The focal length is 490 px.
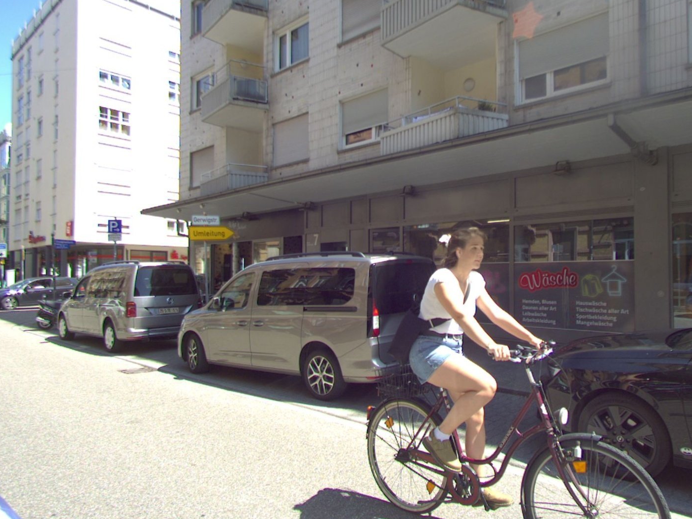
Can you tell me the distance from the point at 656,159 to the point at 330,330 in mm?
6182

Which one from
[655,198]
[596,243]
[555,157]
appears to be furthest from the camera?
[596,243]

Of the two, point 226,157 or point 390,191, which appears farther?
point 226,157

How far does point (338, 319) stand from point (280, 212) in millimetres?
9942

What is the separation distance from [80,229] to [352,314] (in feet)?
90.3

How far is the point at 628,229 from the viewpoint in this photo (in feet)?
47.8

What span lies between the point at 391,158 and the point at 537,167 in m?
2.87

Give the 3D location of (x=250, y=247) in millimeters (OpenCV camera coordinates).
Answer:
(-3875, -481, 20642)

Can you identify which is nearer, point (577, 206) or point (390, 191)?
point (577, 206)

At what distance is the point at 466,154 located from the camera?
885 centimetres

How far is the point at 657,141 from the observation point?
7.15m

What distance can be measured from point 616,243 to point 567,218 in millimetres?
6781

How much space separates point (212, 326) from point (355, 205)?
624cm

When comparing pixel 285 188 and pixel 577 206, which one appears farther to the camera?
pixel 285 188

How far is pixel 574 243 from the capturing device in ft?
45.3

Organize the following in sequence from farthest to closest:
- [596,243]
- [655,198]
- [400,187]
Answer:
[596,243], [400,187], [655,198]

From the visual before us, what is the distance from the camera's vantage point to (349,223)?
13171mm

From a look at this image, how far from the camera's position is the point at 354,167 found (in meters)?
10.2

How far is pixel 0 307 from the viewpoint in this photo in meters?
22.7

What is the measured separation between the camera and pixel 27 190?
121 feet

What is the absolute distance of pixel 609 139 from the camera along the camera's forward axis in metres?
7.69

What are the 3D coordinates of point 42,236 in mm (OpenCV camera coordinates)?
(-19428, -1440, 33516)

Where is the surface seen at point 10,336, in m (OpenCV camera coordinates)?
(-9.06, 2.02, 14.19)
